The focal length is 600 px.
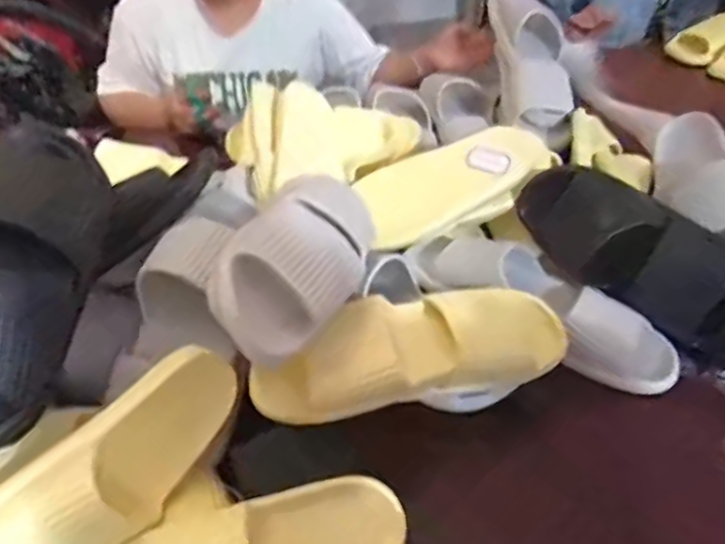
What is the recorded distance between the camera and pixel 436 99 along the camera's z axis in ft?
3.320

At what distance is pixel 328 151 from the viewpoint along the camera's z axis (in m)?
0.804

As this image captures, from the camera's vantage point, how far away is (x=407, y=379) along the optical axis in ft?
1.682

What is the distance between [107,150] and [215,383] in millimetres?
514

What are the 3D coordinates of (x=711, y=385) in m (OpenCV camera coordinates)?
(0.356, 0.116, 0.599)

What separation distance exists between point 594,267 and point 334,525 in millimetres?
411

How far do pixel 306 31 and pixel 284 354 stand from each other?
91.2 cm

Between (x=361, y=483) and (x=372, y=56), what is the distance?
974 millimetres

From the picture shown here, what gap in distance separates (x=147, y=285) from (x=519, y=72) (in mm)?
640

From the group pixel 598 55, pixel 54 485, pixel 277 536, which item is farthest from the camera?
pixel 598 55

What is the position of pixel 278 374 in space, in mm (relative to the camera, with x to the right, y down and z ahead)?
(-73, 90, 531)

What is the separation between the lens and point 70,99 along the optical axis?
2615mm

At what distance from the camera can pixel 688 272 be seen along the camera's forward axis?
630 mm

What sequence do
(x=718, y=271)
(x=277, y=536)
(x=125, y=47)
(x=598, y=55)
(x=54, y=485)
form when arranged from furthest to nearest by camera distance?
(x=125, y=47), (x=598, y=55), (x=718, y=271), (x=277, y=536), (x=54, y=485)

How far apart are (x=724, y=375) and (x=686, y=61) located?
743 mm

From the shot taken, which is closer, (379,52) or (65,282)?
(65,282)

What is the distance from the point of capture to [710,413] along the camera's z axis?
1.934ft

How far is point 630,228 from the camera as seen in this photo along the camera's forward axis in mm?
647

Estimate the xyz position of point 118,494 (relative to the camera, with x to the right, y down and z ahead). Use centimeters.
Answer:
(-16.9, 15.5, 42.4)

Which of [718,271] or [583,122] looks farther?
[583,122]

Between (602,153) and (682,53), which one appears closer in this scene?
(602,153)

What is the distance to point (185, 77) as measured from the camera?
1.168m

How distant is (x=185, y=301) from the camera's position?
1.795 ft
